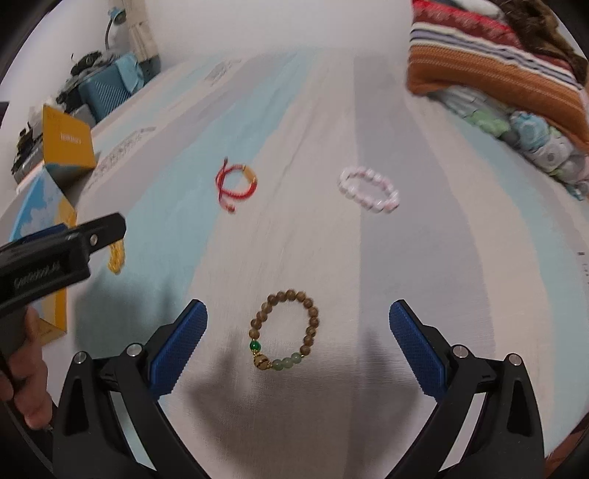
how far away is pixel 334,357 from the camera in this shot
About 6.1 in.

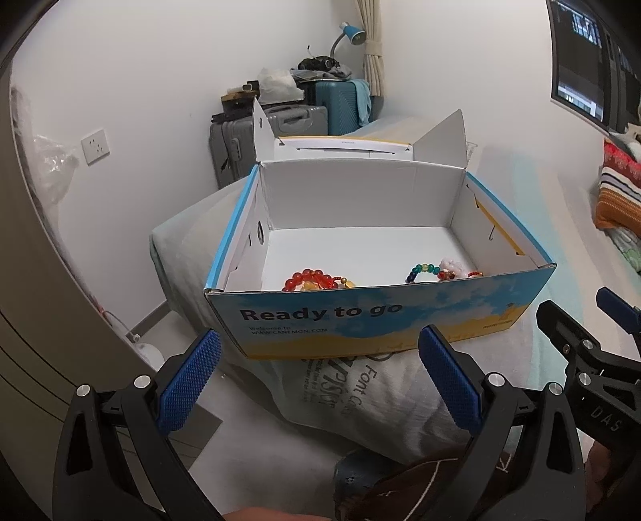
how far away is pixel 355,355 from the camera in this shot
About 9.8 in.

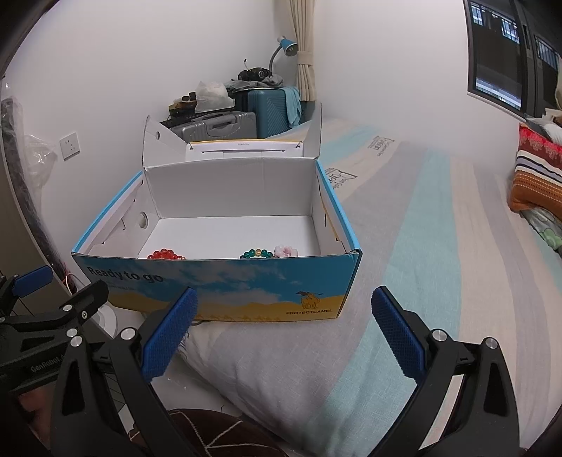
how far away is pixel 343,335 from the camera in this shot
About 9.1 in.

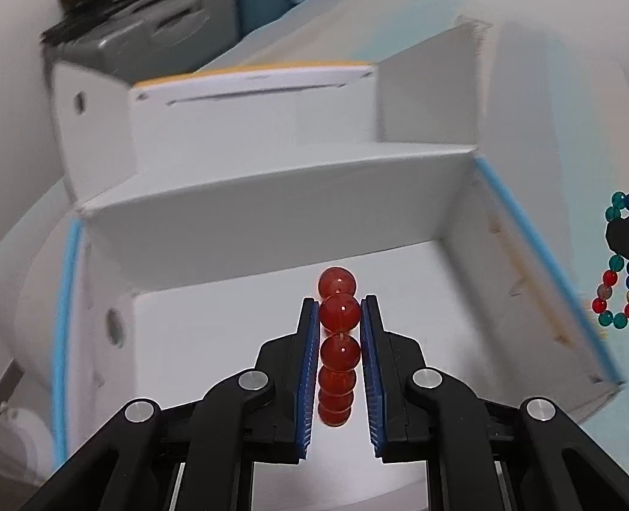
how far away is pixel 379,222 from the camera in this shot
About 13.3 in.

